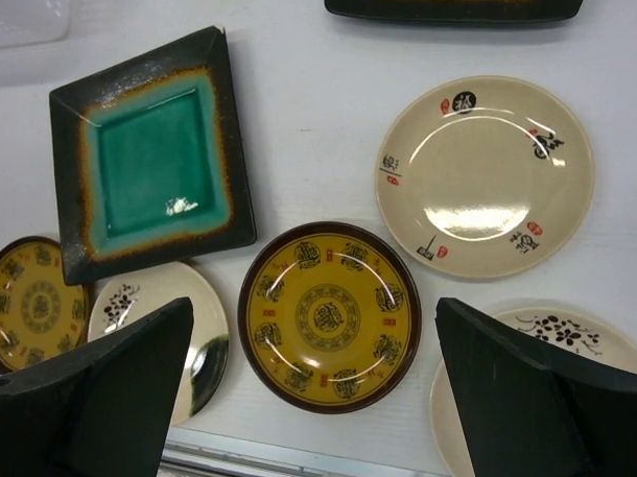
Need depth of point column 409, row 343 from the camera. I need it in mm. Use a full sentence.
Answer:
Relative to the camera, point column 409, row 343 sits at a depth of 307 mm.
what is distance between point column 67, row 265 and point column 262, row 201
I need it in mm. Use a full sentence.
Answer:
From point column 67, row 265 to point column 262, row 201 it is 202 mm.
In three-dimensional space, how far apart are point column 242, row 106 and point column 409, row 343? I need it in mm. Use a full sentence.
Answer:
Going straight from point column 242, row 106 to point column 409, row 343 covers 254 mm.
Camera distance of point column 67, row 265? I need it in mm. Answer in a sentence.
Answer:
The camera's distance to point column 67, row 265 comes out to 389 mm.
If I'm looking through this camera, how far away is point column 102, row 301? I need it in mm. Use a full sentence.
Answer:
Measured from the camera, point column 102, row 301 is 391 mm away.
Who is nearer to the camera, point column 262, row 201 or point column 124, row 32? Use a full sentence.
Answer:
Of point column 262, row 201 and point column 124, row 32, the lower depth value goes to point column 262, row 201.
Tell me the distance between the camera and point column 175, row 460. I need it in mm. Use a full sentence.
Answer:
In this image, the depth of point column 175, row 460 is roughly 365 mm.
